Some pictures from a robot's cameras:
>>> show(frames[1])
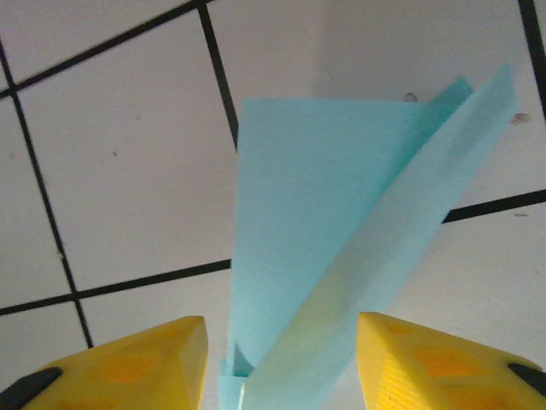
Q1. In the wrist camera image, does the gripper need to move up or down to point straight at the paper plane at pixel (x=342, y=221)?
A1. up

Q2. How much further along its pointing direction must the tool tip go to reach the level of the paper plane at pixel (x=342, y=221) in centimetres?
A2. roughly 4 cm

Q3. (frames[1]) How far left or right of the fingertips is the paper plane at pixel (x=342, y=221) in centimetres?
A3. right: 2 cm

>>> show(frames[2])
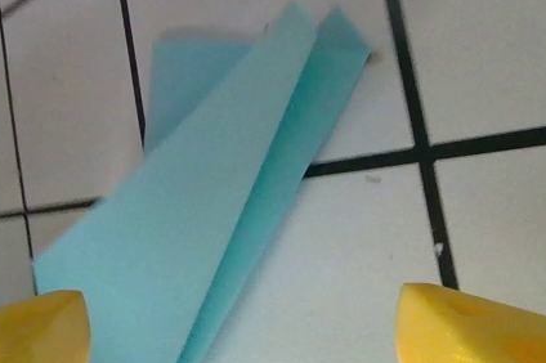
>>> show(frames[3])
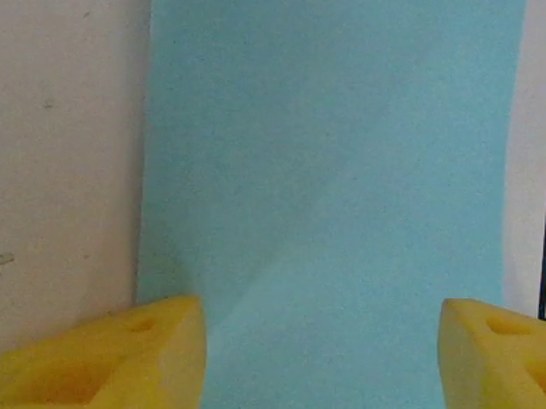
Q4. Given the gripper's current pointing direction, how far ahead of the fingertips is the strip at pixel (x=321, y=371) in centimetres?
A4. roughly 1 cm

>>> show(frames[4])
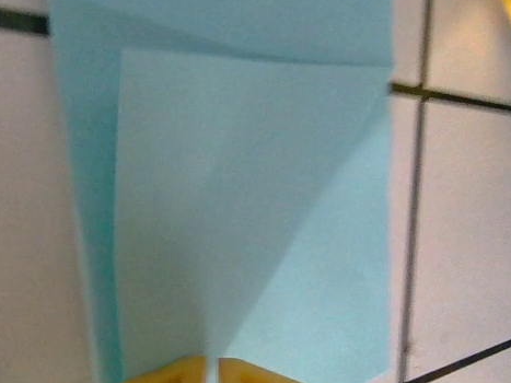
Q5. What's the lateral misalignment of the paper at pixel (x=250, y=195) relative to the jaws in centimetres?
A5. right: 1 cm

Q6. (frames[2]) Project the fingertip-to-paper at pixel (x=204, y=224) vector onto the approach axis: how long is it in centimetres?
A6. roughly 6 cm

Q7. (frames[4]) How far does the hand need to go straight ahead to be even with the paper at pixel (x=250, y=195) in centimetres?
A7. roughly 3 cm

